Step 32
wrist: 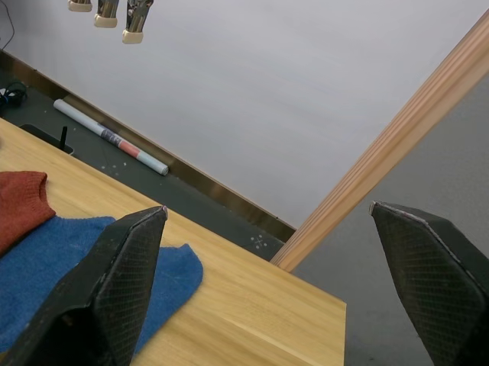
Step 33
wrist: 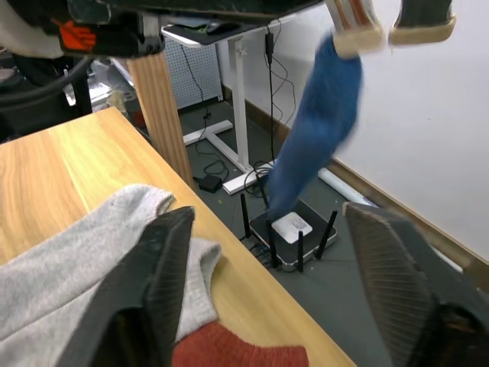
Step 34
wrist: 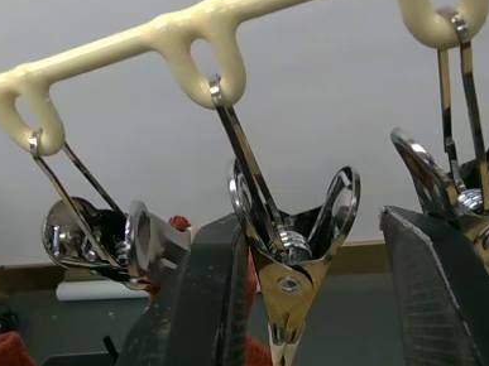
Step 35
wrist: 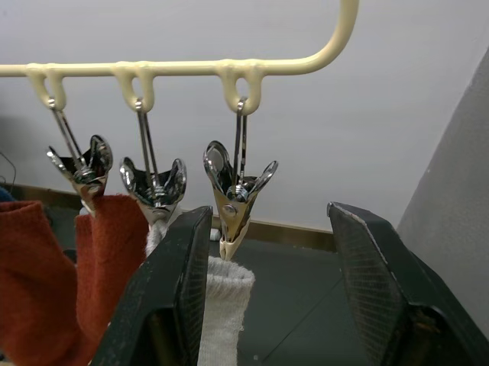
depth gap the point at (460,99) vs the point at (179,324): 717 mm.
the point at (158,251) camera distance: 75 mm.
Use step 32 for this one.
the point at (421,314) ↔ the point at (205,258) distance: 313 mm.
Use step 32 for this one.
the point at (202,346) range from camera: 292 mm.
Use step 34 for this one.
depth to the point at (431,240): 78 mm.
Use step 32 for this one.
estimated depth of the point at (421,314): 75 mm.
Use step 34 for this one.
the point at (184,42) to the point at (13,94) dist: 47 mm.
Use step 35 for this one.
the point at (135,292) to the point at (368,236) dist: 57 mm.
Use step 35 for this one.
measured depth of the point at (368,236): 75 mm.
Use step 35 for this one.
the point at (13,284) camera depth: 247 mm.
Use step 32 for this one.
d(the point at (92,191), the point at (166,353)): 219 mm.
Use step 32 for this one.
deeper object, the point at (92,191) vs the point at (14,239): The point at (92,191).
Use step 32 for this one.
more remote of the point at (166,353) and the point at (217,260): The point at (217,260).
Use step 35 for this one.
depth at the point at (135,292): 63 mm.
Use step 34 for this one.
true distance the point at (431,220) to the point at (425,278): 14 mm.
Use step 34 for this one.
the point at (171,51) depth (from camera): 100 mm.
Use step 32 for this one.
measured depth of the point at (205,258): 367 mm.
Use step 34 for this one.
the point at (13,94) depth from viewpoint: 118 mm.
